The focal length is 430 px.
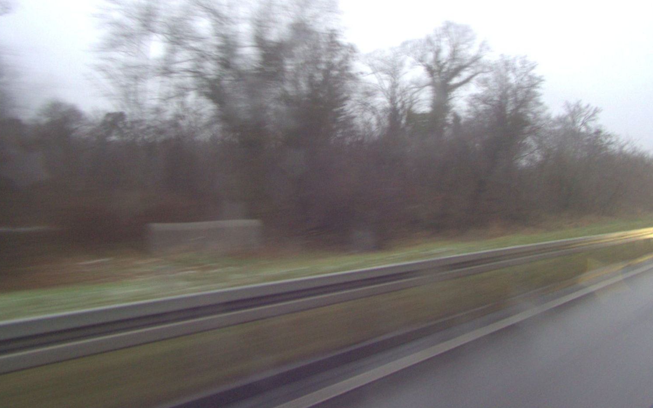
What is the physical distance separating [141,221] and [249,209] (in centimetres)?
428

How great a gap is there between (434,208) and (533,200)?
9347mm

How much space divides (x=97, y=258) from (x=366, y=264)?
37.5 feet

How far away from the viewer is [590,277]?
351 inches

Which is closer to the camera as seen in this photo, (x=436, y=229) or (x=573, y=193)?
(x=436, y=229)

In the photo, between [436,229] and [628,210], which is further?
[628,210]

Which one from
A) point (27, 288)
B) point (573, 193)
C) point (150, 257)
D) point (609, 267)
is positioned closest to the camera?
point (609, 267)

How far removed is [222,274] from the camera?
43.1 ft

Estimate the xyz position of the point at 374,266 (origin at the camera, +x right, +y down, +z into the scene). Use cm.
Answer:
(81, 102, 747)

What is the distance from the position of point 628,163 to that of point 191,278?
1844 inches

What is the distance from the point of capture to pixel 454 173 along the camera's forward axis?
26.8 metres

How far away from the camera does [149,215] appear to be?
17304 millimetres

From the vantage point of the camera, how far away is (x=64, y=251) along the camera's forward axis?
14528mm

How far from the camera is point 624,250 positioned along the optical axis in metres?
11.8

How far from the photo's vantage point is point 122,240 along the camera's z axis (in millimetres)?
16639

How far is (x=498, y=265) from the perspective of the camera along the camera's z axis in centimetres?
690

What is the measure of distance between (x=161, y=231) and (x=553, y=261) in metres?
14.1

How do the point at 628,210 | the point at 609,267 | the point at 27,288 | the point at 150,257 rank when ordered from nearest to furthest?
the point at 609,267 → the point at 27,288 → the point at 150,257 → the point at 628,210

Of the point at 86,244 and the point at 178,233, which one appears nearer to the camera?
the point at 86,244

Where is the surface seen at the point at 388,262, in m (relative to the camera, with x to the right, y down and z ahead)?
(1.09, 1.01, 7.81)

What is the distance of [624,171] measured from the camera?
44.1m

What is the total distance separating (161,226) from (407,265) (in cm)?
1243

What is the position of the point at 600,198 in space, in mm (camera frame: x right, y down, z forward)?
(28440, -600, 46254)
